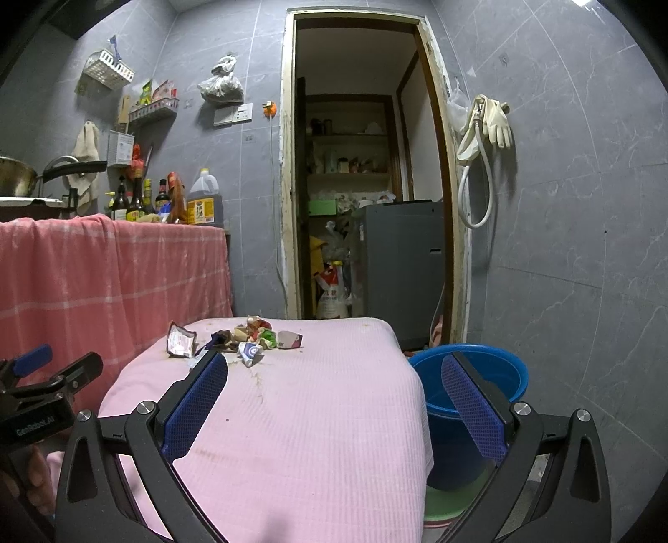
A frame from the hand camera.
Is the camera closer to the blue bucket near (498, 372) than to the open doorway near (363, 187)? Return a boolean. true
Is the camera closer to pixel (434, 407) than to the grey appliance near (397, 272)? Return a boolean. true
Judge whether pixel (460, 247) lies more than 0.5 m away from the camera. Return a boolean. true
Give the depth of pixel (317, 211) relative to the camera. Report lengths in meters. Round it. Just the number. 2.04
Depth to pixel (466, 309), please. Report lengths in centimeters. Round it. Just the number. 100
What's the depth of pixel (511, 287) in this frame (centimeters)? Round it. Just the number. 81
